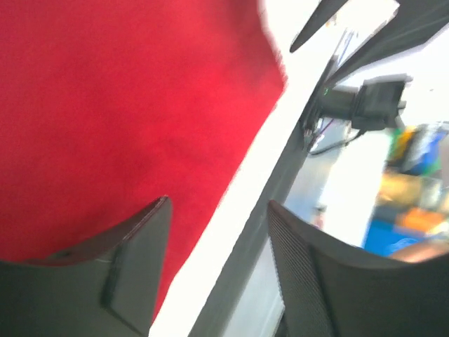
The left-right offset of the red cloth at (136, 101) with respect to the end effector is 4.7 cm to the left.
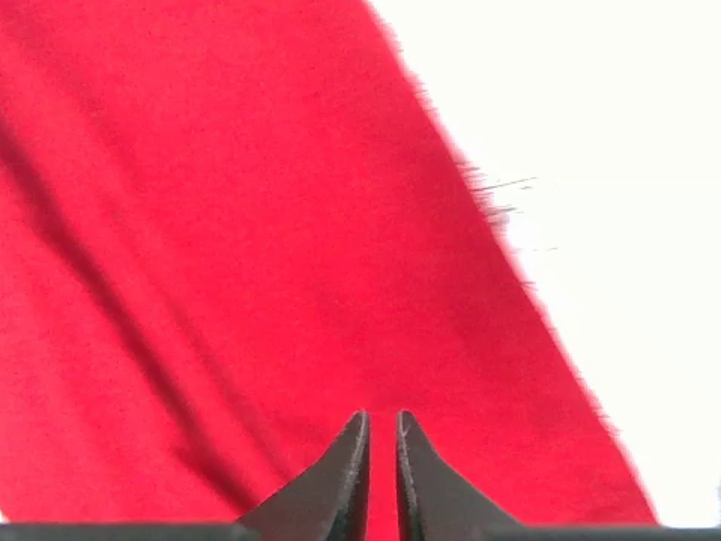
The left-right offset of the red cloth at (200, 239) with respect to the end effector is 6.5 cm to the left.
